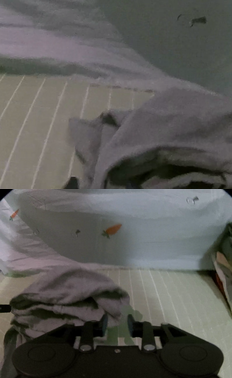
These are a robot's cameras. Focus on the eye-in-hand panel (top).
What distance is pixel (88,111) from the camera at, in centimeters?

Around 31.4 centimeters

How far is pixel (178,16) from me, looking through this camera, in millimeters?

Around 355 millimeters

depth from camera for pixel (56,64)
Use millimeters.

Around 351 millimeters

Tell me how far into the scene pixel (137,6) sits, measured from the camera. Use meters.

Around 0.352 meters

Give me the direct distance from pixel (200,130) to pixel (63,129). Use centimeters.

Around 17.2 centimeters

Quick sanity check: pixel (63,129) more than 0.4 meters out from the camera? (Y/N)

N

